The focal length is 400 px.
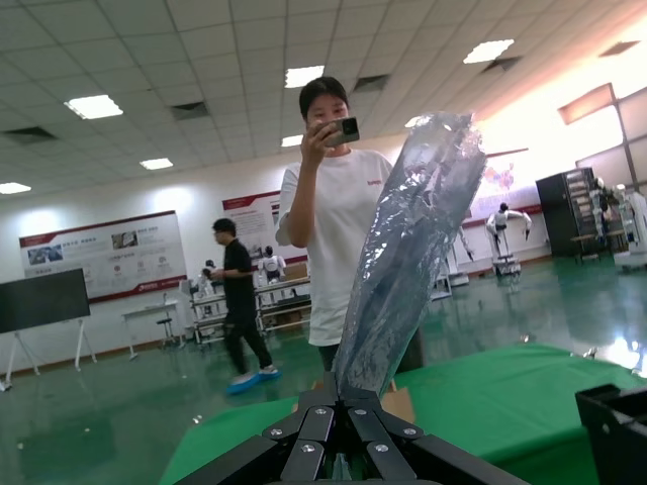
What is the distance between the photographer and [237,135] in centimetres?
737.3

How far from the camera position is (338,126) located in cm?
122.5

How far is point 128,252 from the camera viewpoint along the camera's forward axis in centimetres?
837.3

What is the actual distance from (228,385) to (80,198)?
6.163 metres

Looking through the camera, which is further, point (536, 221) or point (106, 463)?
point (536, 221)

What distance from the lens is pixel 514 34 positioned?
5.616 metres

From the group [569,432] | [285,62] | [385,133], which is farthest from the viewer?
[385,133]

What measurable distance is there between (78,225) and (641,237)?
1005.2cm

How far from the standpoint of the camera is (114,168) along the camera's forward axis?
770.5cm

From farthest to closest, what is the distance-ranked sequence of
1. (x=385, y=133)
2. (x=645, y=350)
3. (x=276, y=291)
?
(x=385, y=133), (x=276, y=291), (x=645, y=350)

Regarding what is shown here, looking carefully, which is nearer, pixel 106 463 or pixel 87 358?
pixel 106 463

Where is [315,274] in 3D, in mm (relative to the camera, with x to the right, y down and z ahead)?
(-17, 114, 1357)

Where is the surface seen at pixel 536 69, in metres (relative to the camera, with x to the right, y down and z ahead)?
(3.840, -3.063, 7.002)

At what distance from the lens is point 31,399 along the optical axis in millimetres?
5665

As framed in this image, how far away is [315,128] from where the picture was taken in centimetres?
122.5

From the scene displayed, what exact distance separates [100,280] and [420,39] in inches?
295.44

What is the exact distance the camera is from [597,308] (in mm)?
4394

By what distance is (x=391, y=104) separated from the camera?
7.297 m

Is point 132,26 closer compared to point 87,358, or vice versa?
point 132,26

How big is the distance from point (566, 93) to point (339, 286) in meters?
9.608

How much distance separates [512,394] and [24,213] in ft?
32.421

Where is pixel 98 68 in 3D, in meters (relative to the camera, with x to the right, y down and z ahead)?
(-2.555, -1.985, 4.510)

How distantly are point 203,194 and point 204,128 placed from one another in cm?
217.5
